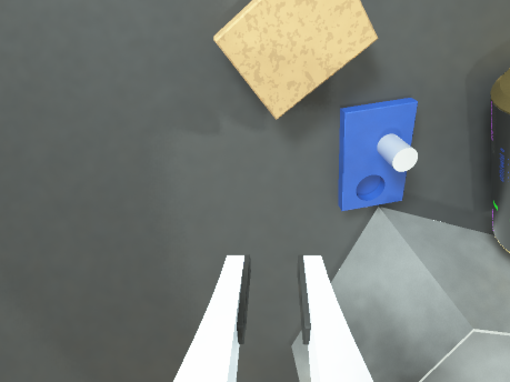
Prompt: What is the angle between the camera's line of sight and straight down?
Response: around 32°

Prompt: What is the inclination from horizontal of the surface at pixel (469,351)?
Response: around 90°

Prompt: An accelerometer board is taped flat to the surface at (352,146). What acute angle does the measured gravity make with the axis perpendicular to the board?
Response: around 0°

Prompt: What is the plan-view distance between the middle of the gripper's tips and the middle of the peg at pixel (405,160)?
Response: around 8 centimetres

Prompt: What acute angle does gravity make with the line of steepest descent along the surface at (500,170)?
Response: around 10°

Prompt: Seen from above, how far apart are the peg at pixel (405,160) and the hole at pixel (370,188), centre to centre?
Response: around 3 centimetres

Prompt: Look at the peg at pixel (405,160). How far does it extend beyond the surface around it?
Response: around 2 centimetres

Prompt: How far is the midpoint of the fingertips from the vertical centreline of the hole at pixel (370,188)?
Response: around 8 centimetres

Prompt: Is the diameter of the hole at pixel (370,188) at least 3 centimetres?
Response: no

